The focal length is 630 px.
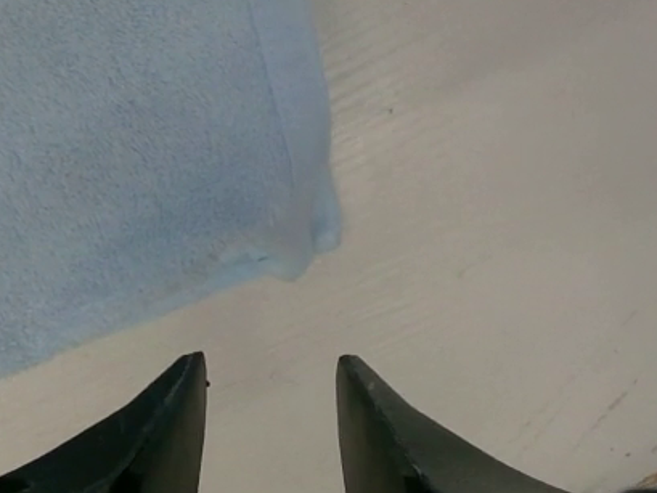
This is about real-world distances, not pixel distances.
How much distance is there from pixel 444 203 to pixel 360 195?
32 mm

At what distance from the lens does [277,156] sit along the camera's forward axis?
212mm

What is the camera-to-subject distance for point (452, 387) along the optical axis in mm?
270

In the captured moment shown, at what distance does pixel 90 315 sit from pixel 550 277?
0.581ft

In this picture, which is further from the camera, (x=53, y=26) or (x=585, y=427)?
(x=585, y=427)

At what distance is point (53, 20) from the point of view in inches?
7.07

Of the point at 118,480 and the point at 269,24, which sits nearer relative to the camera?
the point at 118,480

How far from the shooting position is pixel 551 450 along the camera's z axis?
300 millimetres

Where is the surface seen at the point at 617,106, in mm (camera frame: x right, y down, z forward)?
(101, -49, 234)

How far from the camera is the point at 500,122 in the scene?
0.742 feet

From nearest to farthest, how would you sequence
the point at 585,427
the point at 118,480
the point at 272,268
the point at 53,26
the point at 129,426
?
the point at 118,480
the point at 129,426
the point at 53,26
the point at 272,268
the point at 585,427

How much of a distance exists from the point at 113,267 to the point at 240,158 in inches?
2.27

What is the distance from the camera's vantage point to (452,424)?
10.98 inches

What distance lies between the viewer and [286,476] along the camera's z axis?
27.0cm

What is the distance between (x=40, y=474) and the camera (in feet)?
0.241

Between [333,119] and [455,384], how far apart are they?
0.418 feet

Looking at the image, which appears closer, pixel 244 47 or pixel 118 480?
pixel 118 480

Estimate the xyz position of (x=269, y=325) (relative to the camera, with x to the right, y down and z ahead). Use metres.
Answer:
(-0.023, 0.030, 0.237)

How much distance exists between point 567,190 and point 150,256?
6.07 inches

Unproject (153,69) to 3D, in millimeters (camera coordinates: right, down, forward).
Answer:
(-53, -53, 191)

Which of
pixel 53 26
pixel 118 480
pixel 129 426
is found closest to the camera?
pixel 118 480

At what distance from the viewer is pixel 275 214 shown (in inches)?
8.65

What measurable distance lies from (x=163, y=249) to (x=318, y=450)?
0.376 ft
